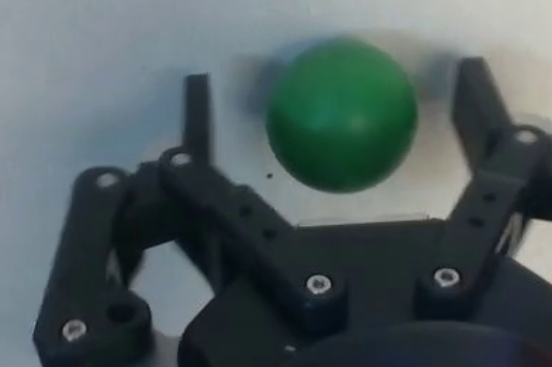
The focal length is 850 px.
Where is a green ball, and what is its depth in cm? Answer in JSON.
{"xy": [341, 114], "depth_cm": 23.0}
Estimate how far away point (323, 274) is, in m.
0.138
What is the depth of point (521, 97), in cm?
26.5
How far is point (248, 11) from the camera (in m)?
0.253
